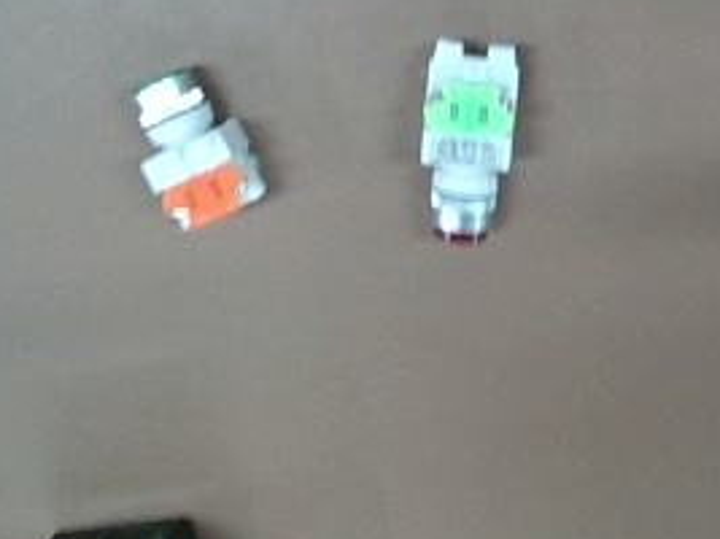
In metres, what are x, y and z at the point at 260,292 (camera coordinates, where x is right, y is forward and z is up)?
(-0.044, 0.493, -0.010)

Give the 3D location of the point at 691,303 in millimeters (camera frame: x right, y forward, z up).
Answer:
(152, 465, -16)

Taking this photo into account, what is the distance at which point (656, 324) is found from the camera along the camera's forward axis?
1.545 ft

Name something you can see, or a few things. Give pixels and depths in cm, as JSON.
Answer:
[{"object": "orange block", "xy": [200, 154], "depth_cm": 44.4}]

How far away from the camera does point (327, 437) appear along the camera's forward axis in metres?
0.513

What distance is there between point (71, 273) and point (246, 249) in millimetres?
81

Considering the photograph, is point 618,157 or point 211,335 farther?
point 211,335

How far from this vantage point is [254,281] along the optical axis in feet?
1.615

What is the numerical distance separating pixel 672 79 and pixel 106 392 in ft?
0.981

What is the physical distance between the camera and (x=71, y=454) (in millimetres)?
534

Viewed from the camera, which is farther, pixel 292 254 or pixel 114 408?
pixel 114 408

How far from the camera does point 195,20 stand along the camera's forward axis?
457 mm

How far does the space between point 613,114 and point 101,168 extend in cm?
22.7

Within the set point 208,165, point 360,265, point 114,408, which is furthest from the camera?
point 114,408

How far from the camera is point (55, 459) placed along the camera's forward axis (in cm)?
53.6

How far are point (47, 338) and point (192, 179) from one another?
0.400 feet

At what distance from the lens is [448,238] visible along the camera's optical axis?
44.5 centimetres

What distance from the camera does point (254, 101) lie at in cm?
46.5
